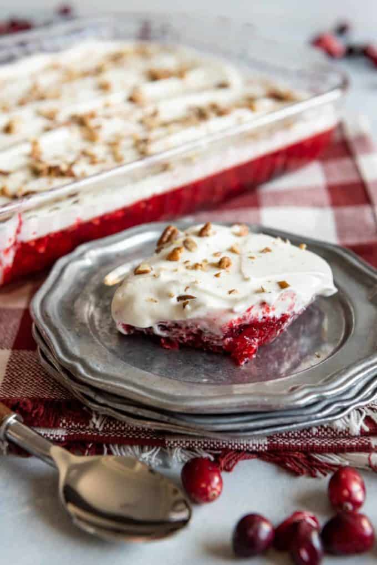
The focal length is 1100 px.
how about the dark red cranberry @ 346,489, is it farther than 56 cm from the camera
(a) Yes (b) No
(b)
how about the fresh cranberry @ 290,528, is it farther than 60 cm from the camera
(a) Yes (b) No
(b)
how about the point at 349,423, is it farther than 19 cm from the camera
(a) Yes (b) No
(a)
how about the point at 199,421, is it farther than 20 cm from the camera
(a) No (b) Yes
(b)
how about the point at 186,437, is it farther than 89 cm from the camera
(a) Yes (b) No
(b)
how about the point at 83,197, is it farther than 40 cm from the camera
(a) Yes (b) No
(a)
